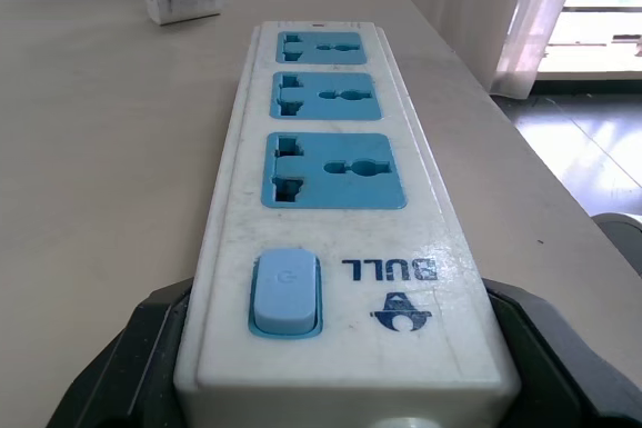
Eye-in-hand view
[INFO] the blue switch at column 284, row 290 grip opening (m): 0.013
